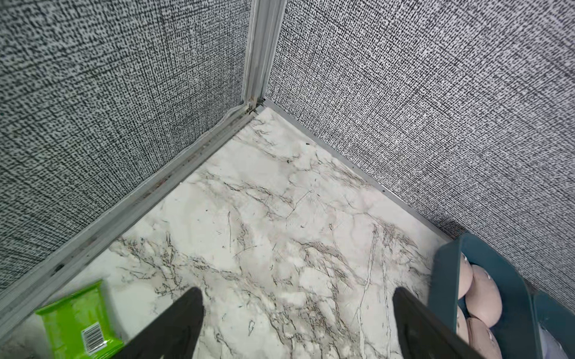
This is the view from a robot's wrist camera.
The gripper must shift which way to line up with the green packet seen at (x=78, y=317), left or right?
left
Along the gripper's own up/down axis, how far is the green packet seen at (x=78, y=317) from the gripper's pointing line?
down 12.4 cm
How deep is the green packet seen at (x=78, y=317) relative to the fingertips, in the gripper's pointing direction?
6.6 cm
